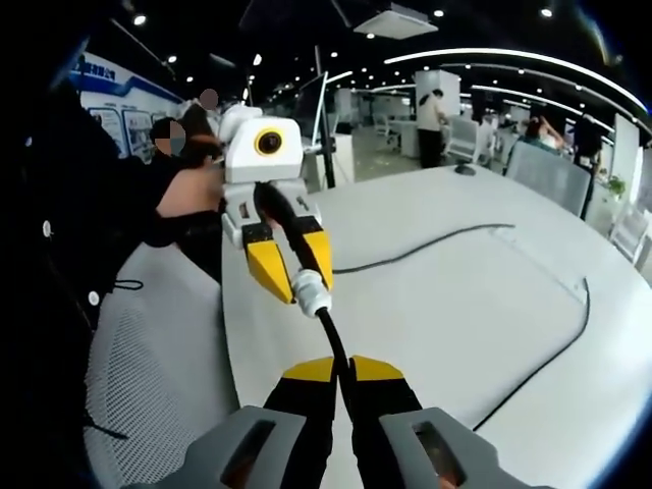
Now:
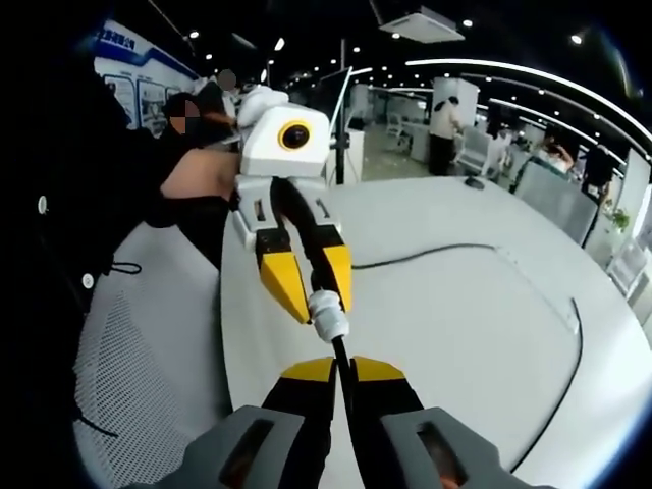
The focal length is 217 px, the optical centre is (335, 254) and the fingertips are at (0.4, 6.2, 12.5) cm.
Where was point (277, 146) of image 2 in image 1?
[255, 153]
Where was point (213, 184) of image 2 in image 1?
[204, 199]
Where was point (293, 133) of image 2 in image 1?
[268, 140]
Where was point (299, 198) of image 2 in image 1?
[279, 197]
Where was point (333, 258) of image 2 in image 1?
[313, 242]
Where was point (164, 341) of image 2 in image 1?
[171, 355]
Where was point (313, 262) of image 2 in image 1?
[297, 252]
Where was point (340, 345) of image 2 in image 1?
[331, 333]
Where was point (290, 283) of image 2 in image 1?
[274, 268]
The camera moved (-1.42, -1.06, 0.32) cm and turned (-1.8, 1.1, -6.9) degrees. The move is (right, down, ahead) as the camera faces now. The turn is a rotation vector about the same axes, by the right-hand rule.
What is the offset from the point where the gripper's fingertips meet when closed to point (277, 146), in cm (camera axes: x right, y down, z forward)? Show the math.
In image 1: (255, 153)
Lens distortion: too large to triangulate
Depth by eye ≈ 16.6 cm
Right of the camera ≈ -5.0 cm
Down from the camera ≈ -9.3 cm
From the fingertips = (right, down, depth) − fingertips = (-5.0, -9.3, 16.6) − (0.4, 6.2, 12.5) = (-5.4, -15.5, 4.1) cm
Is that point where the fingertips would close? no
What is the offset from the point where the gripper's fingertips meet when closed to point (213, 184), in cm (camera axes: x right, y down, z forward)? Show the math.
In image 1: (204, 199)
Lens distortion: too large to triangulate
Depth by eye ≈ 23.2 cm
Right of the camera ≈ -15.3 cm
Down from the camera ≈ -8.7 cm
From the fingertips = (right, down, depth) − fingertips = (-15.3, -8.7, 23.2) − (0.4, 6.2, 12.5) = (-15.7, -14.9, 10.7) cm
Is that point where the fingertips would close? no
